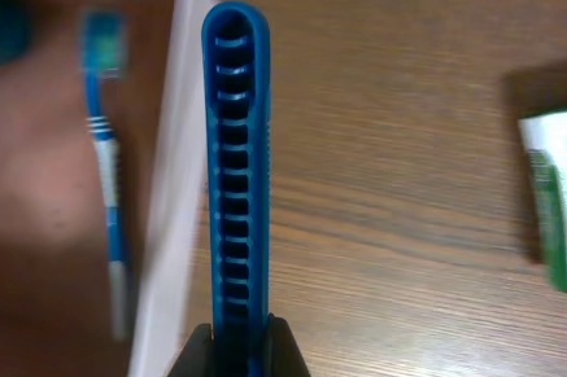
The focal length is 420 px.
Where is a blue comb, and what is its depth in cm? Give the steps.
Position in the image: (235, 26)
Edges: (210, 213), (269, 213)
Size in the image = 269 − 210 = 59 px
Actual size ≈ 1.1 cm
Depth = focal length × actual size / size in the image = 420 × 1.1 / 59 = 7.8 cm
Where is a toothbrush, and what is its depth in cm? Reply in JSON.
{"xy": [103, 57], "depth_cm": 23.0}
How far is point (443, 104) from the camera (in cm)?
21.8
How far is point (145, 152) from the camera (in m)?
0.241
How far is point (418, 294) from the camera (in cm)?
22.9
